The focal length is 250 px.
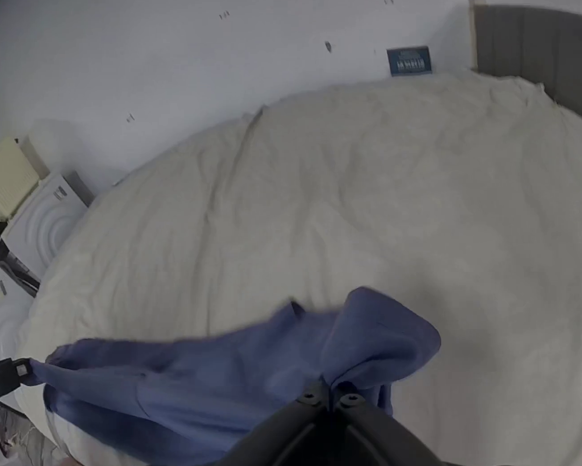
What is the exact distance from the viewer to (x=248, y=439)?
59mm

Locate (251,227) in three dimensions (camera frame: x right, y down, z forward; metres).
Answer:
(-0.059, -0.008, 0.376)

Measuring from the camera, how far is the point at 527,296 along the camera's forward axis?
156 mm

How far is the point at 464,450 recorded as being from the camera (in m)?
0.10

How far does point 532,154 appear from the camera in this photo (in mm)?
267

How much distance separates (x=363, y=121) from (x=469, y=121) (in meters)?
0.23

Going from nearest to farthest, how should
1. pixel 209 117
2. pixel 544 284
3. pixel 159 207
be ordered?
pixel 544 284, pixel 159 207, pixel 209 117

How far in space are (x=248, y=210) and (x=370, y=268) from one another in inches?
9.06

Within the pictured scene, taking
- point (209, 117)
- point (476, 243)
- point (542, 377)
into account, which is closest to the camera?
point (542, 377)

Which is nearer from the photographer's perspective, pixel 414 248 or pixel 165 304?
pixel 414 248

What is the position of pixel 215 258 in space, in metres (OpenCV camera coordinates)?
(-0.110, 0.034, 0.361)

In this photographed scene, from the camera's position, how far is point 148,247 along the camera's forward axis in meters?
0.47

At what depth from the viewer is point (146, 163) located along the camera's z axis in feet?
3.76

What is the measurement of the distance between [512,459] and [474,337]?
0.11 meters

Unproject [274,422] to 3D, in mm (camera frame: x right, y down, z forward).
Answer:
(-8, 62, 68)

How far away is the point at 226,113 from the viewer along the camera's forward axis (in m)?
1.08

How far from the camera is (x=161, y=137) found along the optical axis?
1.16 m

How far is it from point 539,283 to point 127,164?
1.68 meters

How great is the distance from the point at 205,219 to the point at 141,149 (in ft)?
3.60

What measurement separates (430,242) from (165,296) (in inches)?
14.45

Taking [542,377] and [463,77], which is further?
[463,77]

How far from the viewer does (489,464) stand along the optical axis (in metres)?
0.09

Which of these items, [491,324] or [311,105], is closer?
[491,324]
